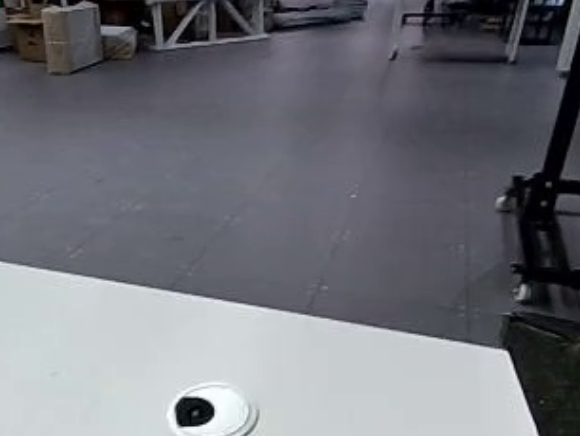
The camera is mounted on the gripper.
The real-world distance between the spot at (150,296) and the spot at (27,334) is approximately 10.5 cm.
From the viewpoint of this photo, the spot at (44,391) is 35.2 cm away.
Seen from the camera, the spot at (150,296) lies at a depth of 47.1 cm.
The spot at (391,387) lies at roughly 37.7 cm from the camera.
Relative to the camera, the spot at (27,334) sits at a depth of 41.0 cm.
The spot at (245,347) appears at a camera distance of 40.9 cm.
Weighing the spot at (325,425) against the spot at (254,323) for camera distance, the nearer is the spot at (325,425).
